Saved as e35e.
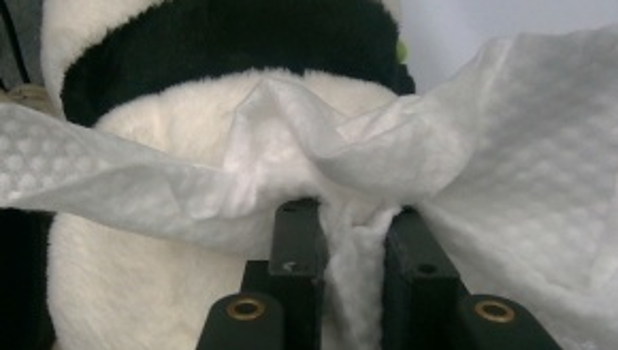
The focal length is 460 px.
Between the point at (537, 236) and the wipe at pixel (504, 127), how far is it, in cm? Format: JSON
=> {"estimate_cm": 2.4}
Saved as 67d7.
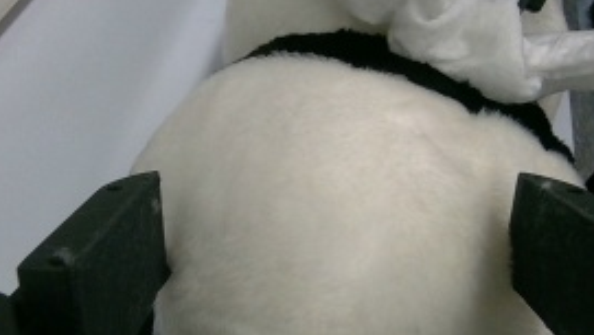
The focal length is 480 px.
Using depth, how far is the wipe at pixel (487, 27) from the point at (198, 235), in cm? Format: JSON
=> {"estimate_cm": 9.1}
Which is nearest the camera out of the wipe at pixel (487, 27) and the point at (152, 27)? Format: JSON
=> {"estimate": "wipe at pixel (487, 27)"}
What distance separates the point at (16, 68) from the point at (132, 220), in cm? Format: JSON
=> {"estimate_cm": 21.1}
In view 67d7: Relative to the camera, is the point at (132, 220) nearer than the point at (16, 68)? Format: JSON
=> {"estimate": true}
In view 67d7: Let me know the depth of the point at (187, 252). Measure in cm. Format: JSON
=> {"estimate_cm": 9.5}
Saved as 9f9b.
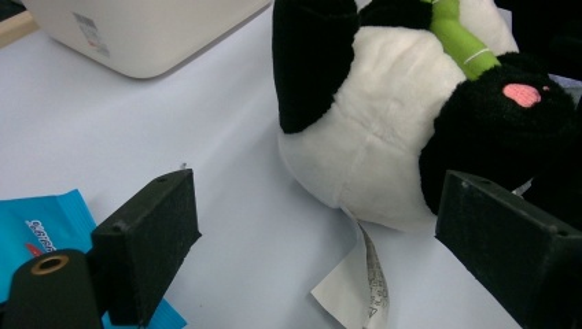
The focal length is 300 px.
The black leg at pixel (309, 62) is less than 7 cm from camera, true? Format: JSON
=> {"estimate": false}
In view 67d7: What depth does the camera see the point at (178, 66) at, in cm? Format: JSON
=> {"estimate_cm": 25.7}
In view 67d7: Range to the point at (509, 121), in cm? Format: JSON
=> {"estimate_cm": 13.0}
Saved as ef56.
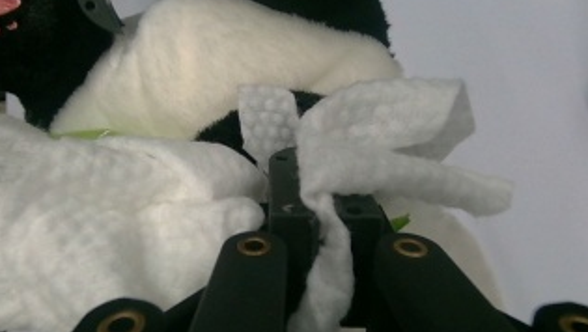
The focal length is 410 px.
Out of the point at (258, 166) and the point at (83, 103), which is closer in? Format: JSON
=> {"estimate": "point at (258, 166)"}
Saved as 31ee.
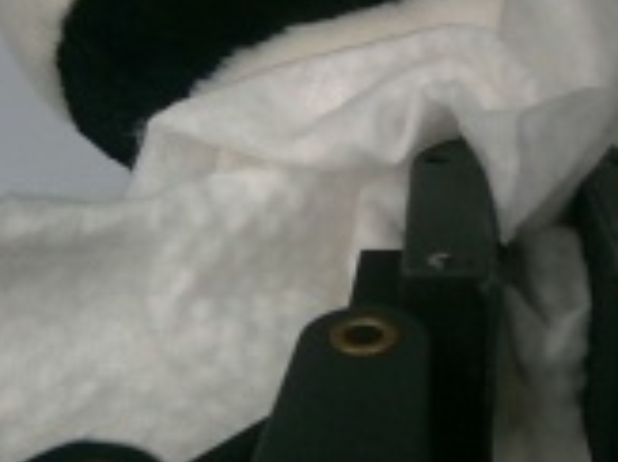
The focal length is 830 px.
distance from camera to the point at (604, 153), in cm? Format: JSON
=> {"estimate_cm": 9.7}
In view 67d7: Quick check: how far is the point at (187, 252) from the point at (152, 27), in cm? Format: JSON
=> {"estimate_cm": 20.6}
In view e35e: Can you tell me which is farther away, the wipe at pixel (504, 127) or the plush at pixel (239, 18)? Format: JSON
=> {"estimate": "plush"}
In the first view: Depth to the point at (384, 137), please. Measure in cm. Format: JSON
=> {"estimate_cm": 8.4}
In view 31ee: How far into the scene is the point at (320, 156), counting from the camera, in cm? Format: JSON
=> {"estimate_cm": 9.9}
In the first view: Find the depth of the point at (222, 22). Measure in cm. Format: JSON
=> {"estimate_cm": 13.8}
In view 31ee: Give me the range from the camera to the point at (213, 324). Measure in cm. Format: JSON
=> {"estimate_cm": 10.4}
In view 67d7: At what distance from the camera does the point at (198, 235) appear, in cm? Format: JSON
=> {"estimate_cm": 9.5}
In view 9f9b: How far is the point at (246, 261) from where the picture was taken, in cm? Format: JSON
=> {"estimate_cm": 19.5}
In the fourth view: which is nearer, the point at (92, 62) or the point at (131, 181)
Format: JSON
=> {"estimate": "point at (131, 181)"}
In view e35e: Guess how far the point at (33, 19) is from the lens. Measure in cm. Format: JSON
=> {"estimate_cm": 122.4}
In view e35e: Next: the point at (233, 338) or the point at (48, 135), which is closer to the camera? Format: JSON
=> {"estimate": "point at (233, 338)"}
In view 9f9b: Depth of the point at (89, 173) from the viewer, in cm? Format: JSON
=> {"estimate_cm": 22.6}
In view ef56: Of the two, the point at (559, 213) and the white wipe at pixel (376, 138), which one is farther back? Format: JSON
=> {"estimate": "point at (559, 213)"}
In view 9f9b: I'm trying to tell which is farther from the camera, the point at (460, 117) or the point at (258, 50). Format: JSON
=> {"estimate": "point at (258, 50)"}
